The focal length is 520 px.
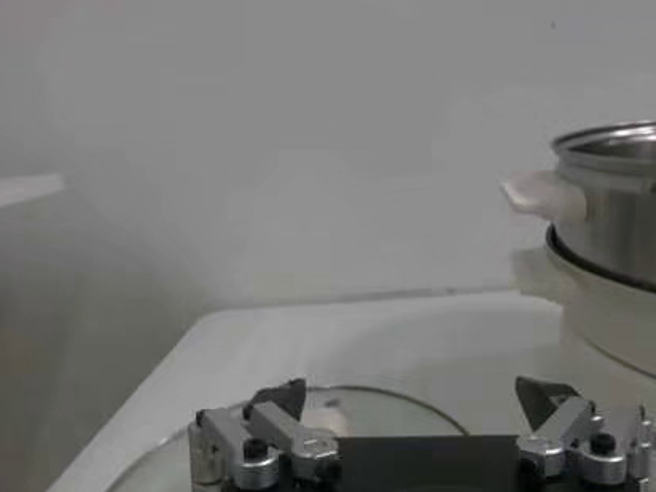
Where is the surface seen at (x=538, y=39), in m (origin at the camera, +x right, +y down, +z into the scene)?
(0.248, -0.243, 0.596)

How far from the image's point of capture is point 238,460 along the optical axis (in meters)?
0.160

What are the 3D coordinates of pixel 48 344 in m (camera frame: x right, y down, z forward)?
(-0.401, 0.144, 0.796)

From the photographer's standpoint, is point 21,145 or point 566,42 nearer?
point 566,42

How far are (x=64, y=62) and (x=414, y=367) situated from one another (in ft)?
1.813

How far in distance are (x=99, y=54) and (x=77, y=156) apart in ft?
0.430

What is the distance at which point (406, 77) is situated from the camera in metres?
0.629

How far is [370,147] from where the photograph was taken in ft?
2.163

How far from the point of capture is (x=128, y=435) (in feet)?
1.582

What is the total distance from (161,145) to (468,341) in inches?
17.71

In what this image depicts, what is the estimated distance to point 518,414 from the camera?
42.5 centimetres

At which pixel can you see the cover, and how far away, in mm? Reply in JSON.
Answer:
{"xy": [381, 417], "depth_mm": 441}

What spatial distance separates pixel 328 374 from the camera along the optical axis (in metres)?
0.534

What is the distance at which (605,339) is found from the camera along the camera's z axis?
1.045ft

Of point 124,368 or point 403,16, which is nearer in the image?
point 403,16

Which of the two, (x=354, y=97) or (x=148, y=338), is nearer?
(x=354, y=97)

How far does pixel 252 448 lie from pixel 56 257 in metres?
0.685

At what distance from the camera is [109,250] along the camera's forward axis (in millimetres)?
742
